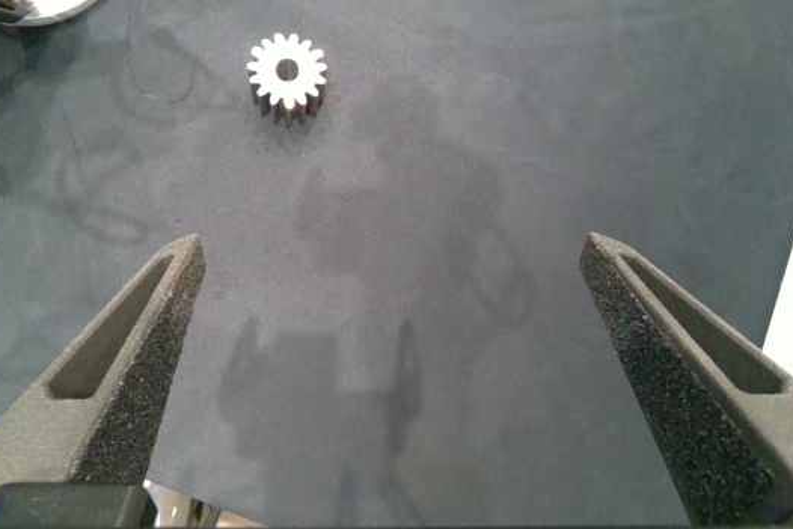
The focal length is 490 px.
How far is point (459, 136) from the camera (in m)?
0.346
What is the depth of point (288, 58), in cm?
31.1
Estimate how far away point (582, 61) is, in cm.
36.1
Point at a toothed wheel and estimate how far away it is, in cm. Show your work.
Pixel: (285, 70)
Edge pixels: (287, 38), (287, 125)
Size in the image = 125 - 38 = 87 px
True size: about 5.4 cm
Depth = focal length * true size / size in the image = 490 * 5.4 / 87 = 30.4 cm
